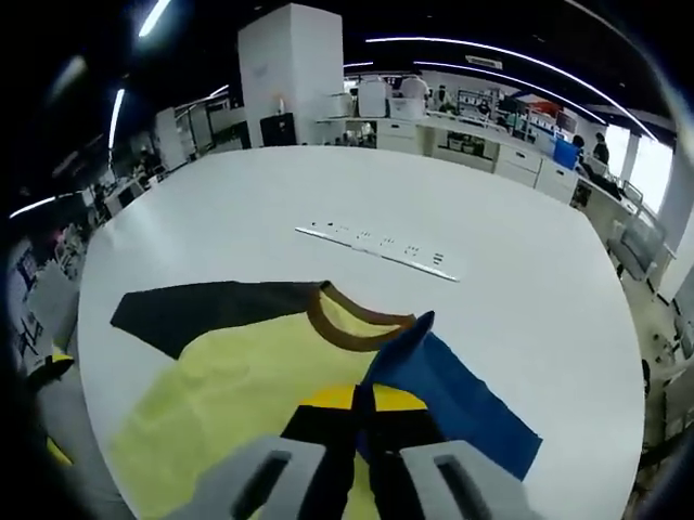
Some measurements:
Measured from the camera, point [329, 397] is 9.0 centimetres away.
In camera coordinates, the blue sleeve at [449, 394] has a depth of 18.6 centimetres.
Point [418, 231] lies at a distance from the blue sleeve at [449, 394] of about 27.7 centimetres.
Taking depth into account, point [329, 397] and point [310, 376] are 12.5 centimetres apart.
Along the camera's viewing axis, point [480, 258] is 33.1 centimetres out.
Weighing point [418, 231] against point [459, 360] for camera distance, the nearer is point [459, 360].
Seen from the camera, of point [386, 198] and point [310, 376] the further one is point [386, 198].
